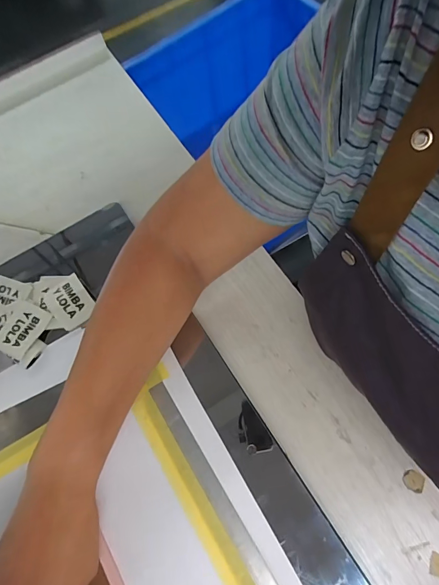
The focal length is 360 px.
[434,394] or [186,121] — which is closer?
[434,394]

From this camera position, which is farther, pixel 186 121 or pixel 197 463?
pixel 186 121

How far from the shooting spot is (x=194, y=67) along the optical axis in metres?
0.696

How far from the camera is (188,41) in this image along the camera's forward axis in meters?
0.652

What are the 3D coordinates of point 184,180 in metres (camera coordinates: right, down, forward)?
(-0.029, -0.093, 0.309)

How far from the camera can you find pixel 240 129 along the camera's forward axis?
0.818 feet

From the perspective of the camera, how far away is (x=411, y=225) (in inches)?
8.40

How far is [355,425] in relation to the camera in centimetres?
34.1

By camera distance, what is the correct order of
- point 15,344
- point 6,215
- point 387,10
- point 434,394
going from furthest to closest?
point 6,215 → point 15,344 → point 434,394 → point 387,10

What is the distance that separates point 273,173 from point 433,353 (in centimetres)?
15.4

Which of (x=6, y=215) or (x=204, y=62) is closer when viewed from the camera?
(x=6, y=215)

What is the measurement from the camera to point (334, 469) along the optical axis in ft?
1.062

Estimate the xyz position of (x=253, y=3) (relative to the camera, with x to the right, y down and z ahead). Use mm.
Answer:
(62, -511, 668)

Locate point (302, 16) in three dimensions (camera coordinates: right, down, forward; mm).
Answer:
(175, -571, 775)

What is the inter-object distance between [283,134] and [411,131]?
0.075m

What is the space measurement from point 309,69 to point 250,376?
0.867ft

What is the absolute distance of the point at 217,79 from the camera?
0.754m

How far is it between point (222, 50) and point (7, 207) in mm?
501

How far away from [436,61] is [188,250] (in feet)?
0.655

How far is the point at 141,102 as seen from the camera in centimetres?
53.4

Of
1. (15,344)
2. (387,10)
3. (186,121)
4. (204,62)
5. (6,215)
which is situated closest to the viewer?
(387,10)

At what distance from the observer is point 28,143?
514mm

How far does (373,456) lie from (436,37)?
319 mm
